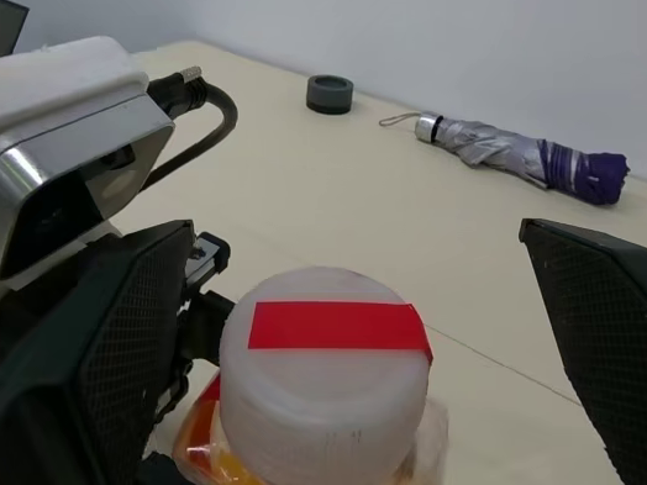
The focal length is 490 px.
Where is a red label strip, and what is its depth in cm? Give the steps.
Location: (283, 325)
Edges: (254, 320), (426, 334)
Apparent span = sqrt((426 - 254)**2 + (334 - 320)**2) = 173 px
Real span ~ 4.0 cm
Distance from the camera = focal length * real span / apparent span = 490 * 4.0 / 173 = 11.3 cm
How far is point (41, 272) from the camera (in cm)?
13.3
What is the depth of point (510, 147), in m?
0.556
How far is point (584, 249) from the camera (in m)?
0.080
